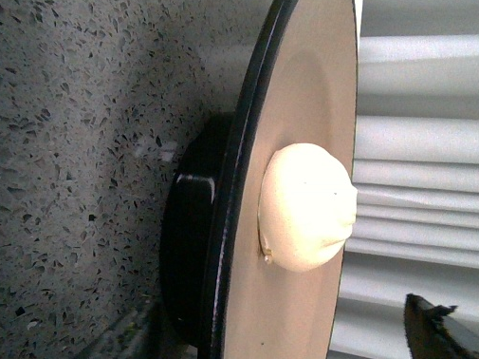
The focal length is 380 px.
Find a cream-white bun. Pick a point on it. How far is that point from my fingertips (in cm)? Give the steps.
Where the fingertips would meet: at (275, 305), depth ≈ 10.0 cm
Cream-white bun: at (307, 205), depth ≈ 14.8 cm
Forward = object depth - fingertip depth = 14.8 - 10.0 = 4.8 cm
Right of the fingertips ≈ 1.6 cm
Down from the fingertips ≈ -2.8 cm
Distance = sqrt(forward^2 + right^2 + down^2) = sqrt(4.8^2 + 1.6^2 + (-2.8)^2) = 5.8 cm
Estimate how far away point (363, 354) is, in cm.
64.5
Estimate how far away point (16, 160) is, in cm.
7.9
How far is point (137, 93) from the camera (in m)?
0.114
